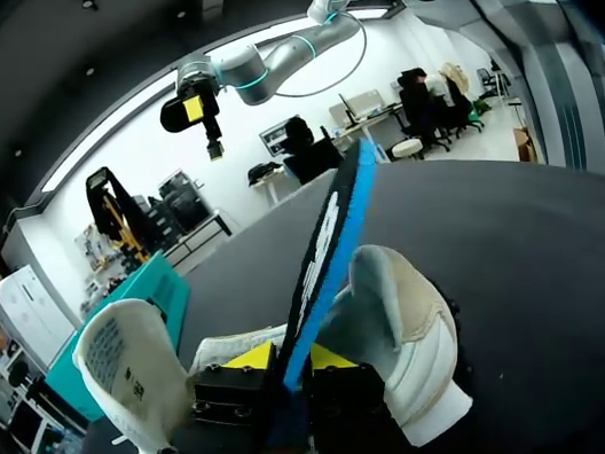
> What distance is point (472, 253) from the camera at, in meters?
0.21
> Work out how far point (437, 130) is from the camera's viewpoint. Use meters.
3.07
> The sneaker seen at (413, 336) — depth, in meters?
0.08
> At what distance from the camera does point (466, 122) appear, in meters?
2.90
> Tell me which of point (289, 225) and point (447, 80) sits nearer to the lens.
point (289, 225)
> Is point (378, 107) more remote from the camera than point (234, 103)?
yes
